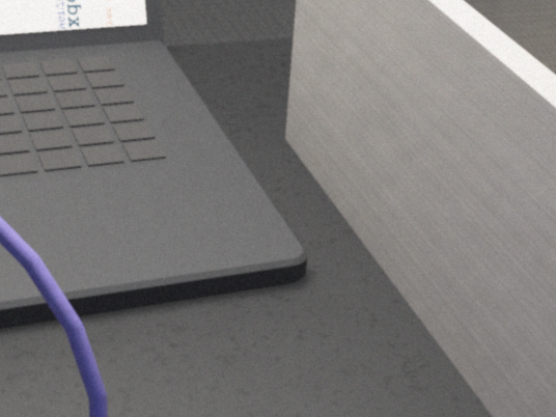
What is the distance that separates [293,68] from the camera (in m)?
0.566

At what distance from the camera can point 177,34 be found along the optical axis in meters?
2.841

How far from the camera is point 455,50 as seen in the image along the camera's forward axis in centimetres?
41.3

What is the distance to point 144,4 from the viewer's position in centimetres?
64.3

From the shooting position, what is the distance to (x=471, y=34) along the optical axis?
1.318 feet

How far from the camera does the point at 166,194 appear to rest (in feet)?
1.676

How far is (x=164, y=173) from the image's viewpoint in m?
0.526

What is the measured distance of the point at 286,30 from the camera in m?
2.910
